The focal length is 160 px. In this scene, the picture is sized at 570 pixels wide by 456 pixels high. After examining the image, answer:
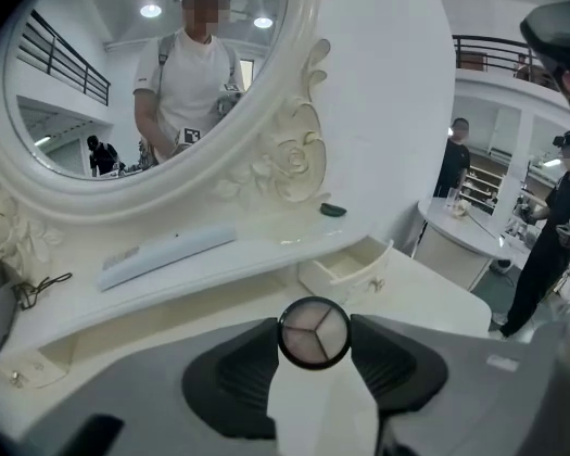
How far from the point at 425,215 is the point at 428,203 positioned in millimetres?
325

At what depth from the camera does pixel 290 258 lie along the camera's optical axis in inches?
7.82

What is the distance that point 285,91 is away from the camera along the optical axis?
218 mm

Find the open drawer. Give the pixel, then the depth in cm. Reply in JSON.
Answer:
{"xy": [366, 282], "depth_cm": 20.5}

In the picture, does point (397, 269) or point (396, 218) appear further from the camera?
point (396, 218)

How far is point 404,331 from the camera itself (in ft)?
0.168

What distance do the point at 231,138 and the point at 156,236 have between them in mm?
171

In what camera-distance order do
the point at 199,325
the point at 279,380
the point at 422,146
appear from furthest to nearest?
the point at 422,146 → the point at 199,325 → the point at 279,380

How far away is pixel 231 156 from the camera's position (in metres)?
0.227

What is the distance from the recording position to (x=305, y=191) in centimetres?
32.3

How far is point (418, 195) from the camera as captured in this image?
827 millimetres

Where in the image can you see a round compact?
[313,331]

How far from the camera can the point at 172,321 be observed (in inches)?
7.97

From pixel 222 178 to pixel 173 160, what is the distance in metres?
0.072

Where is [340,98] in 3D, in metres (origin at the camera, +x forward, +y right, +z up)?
(0.300, 0.111, 0.291)

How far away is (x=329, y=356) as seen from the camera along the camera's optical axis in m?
0.071

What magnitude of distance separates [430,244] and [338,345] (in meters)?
0.879

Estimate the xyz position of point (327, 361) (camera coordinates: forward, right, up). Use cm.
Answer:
(7.1, 2.1, -7.2)
